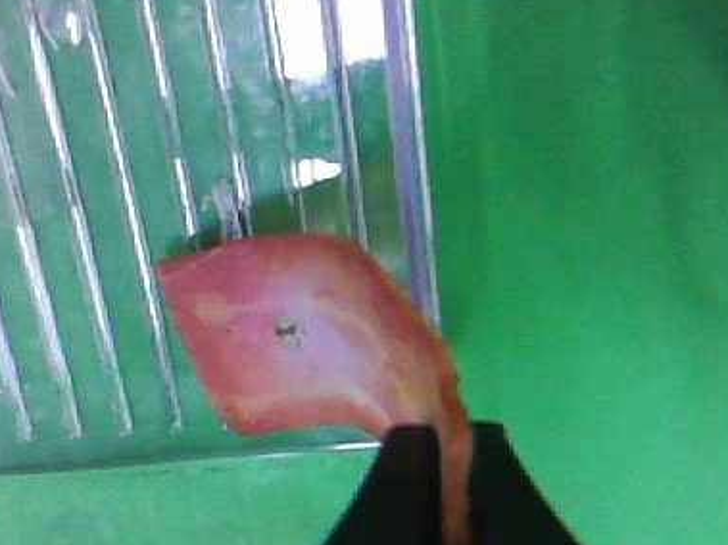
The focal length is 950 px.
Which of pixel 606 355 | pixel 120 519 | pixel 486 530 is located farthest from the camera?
pixel 120 519

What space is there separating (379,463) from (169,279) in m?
0.10

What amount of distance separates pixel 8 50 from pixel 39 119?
1.3 cm

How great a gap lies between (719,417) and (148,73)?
134 mm

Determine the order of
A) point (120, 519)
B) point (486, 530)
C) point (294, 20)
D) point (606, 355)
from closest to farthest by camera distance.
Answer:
point (486, 530), point (294, 20), point (606, 355), point (120, 519)

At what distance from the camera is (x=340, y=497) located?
0.21m

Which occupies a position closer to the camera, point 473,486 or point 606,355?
point 473,486

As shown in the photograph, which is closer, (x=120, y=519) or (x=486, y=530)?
(x=486, y=530)

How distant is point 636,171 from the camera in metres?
0.18

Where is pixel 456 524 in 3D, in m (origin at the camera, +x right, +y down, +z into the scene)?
(0.010, 0.027, 0.100)

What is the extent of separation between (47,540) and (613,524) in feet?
0.42

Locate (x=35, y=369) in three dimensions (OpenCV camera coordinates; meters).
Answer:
(-0.069, 0.020, 0.208)

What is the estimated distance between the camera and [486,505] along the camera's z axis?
0.09 metres

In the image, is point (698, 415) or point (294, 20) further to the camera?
point (698, 415)

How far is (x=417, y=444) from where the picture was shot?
110 millimetres

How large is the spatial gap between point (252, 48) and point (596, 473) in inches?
4.50

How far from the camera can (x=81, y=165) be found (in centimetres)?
18.9

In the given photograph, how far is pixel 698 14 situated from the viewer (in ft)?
0.54

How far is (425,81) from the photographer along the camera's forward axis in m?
0.17

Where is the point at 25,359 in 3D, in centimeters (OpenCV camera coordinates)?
(-7.0, 1.8, 20.7)

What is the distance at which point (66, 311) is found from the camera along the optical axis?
0.661 feet

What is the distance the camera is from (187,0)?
0.570ft
